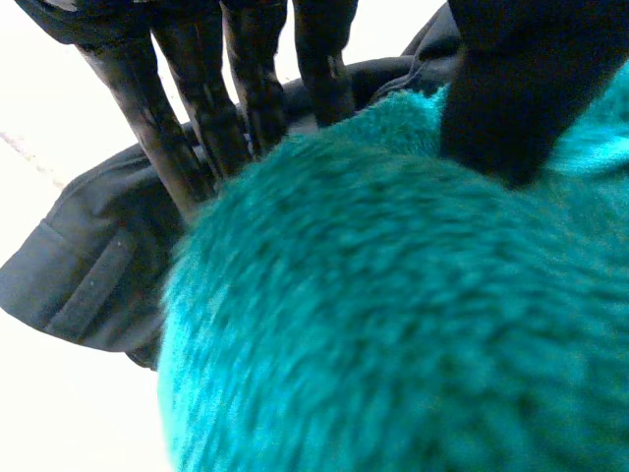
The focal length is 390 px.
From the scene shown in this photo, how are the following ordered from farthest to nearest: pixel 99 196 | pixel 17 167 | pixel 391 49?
1. pixel 391 49
2. pixel 17 167
3. pixel 99 196

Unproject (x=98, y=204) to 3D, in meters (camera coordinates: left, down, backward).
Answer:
(0.096, -0.016, -0.170)

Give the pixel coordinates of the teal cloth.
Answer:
[393, 324]

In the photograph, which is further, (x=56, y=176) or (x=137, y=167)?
(x=56, y=176)

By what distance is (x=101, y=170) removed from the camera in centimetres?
17.4

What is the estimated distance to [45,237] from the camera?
173 mm

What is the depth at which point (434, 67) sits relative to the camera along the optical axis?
7.45 inches

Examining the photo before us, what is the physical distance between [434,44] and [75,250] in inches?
7.67

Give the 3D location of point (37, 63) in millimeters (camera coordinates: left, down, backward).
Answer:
(301, -191, -415)

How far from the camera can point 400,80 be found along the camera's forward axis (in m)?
0.200

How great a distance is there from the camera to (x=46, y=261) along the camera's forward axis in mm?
171

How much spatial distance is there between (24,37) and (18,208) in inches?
7.36

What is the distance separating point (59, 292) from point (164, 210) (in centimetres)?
5.9

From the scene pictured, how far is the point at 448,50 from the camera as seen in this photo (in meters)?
0.188

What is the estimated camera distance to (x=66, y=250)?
0.172 m

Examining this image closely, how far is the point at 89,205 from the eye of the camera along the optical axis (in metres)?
0.171

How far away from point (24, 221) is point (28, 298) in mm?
268

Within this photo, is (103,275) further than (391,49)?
No
